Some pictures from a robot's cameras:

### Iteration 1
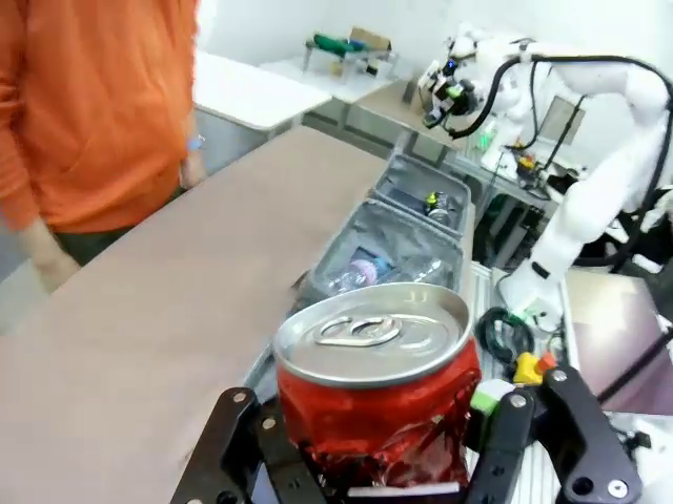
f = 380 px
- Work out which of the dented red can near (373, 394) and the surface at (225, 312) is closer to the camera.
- the dented red can near (373, 394)
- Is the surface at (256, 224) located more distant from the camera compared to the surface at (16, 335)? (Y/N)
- Y
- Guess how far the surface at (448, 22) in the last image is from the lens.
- 271.4 centimetres

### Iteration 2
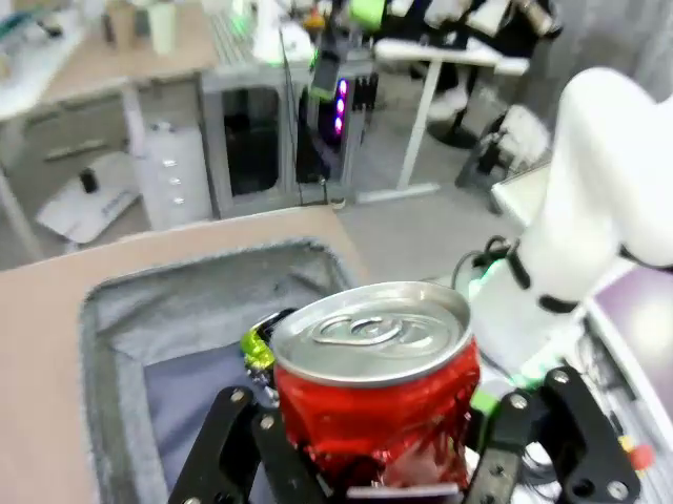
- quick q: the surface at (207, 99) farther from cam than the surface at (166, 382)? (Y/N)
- Y
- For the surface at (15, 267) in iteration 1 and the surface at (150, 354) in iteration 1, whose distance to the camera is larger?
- the surface at (15, 267) in iteration 1

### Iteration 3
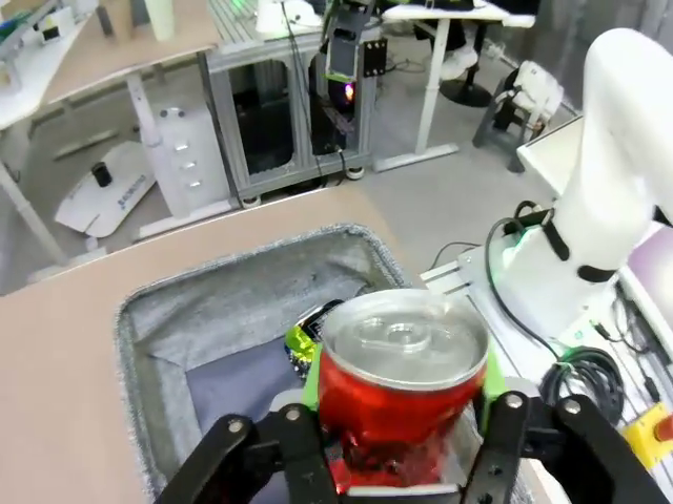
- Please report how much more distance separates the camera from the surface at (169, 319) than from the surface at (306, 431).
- 20.6 centimetres
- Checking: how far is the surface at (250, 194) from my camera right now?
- 156.0 centimetres
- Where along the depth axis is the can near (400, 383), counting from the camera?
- 9.0 centimetres
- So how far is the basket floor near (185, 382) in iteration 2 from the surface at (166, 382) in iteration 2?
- 1.7 centimetres
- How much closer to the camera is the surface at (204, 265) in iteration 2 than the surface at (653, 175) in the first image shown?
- 30.6 centimetres
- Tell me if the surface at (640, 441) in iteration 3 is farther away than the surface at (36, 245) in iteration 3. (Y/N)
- N
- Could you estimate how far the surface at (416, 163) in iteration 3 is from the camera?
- 185.1 centimetres
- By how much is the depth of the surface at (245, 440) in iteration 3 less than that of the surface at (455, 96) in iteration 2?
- 193.4 centimetres
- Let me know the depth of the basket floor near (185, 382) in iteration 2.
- 30.1 centimetres
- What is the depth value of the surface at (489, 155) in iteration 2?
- 194.1 centimetres
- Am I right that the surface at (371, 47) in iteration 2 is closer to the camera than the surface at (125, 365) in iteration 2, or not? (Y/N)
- N
